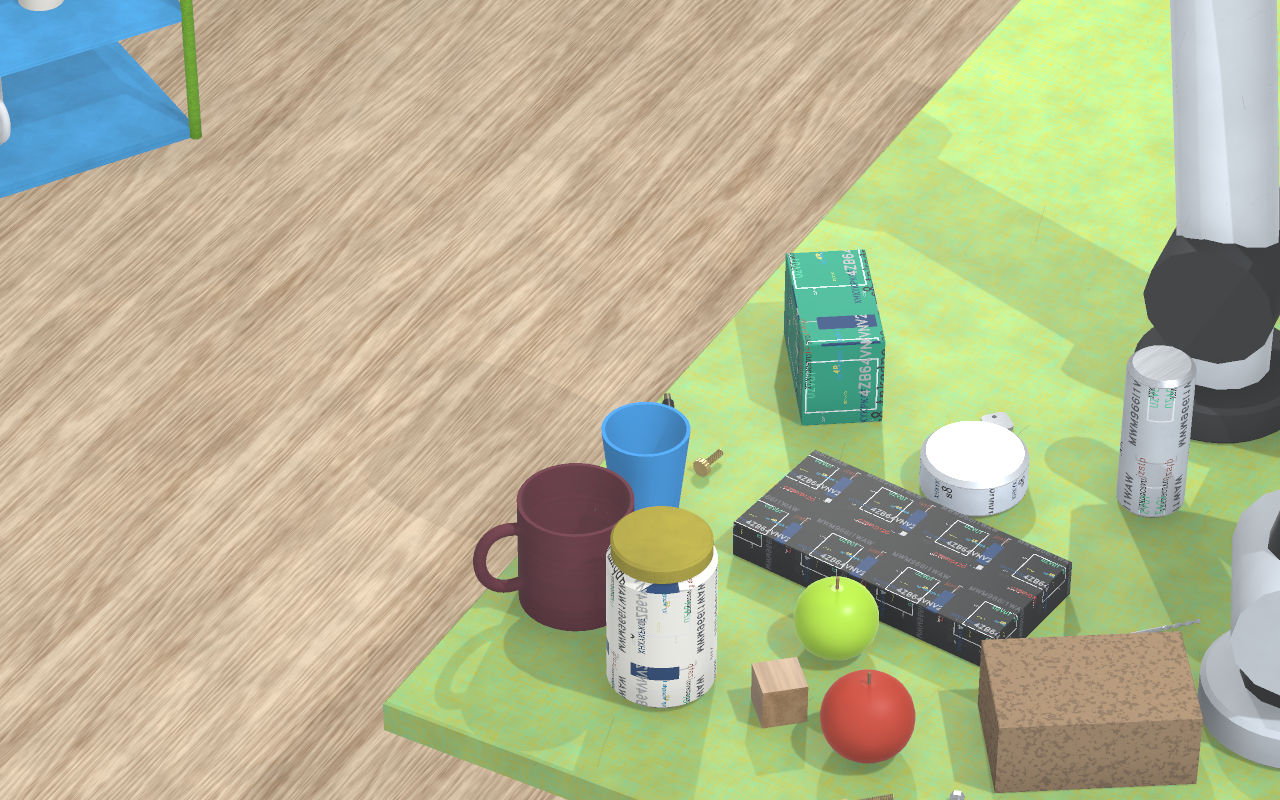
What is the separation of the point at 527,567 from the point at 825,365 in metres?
0.329

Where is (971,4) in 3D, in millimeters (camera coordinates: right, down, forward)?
(389, -464, 5319)

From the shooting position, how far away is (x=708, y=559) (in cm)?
328.9

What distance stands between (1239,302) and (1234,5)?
255 millimetres

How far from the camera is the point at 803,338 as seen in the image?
140.90 inches

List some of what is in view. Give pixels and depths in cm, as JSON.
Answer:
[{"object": "bolt", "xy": [704, 464], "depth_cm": 356.1}, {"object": "box", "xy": [902, 556], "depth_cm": 344.0}]

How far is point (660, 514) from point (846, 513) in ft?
0.712

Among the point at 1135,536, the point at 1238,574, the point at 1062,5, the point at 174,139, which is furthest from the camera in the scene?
the point at 174,139

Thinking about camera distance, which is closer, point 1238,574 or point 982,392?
point 1238,574

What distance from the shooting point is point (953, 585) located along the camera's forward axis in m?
3.413

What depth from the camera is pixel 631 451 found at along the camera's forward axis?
351.3cm

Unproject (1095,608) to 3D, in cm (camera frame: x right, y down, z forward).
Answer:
(34.6, 15.8, 344.3)

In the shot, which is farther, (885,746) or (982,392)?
(982,392)

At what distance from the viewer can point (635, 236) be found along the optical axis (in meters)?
4.948

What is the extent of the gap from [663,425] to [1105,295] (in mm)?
464

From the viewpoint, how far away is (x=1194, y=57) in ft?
11.258

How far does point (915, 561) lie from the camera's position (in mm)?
3435

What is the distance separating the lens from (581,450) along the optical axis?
4.648m
